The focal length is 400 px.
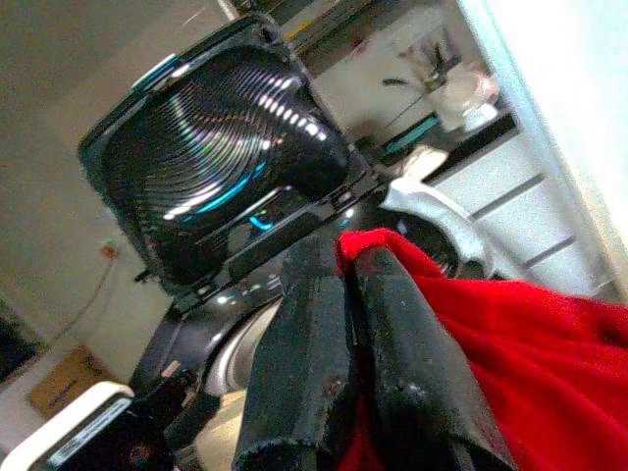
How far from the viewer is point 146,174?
86.3 cm

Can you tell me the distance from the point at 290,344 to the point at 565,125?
0.992ft

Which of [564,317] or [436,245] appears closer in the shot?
[564,317]

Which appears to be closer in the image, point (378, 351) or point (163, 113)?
point (378, 351)

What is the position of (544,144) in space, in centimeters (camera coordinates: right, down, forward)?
(18.7, -6.8, 31.5)

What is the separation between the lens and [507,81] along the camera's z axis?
0.30 metres

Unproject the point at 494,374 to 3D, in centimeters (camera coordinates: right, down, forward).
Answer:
(4.0, 3.2, 8.7)

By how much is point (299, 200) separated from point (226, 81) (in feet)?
0.90

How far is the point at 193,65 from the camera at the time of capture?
0.79 m

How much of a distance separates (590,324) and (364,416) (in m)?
0.07

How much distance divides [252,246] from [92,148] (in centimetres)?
44.4

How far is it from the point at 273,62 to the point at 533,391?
0.80 meters

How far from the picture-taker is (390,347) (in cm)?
6.1

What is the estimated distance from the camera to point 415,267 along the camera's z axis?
0.364ft

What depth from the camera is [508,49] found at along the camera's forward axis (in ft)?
0.95

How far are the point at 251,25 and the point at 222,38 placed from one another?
0.207 feet

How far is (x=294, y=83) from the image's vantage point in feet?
2.57

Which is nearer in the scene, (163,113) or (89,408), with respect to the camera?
(89,408)

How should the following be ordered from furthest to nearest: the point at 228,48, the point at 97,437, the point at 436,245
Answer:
the point at 228,48 > the point at 436,245 > the point at 97,437

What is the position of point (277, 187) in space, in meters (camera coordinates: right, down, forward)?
(-0.066, -0.083, 0.791)

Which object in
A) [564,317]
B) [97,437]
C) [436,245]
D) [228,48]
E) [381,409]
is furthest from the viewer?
[228,48]

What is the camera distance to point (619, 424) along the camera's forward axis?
0.248ft

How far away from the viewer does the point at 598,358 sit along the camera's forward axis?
9.0cm
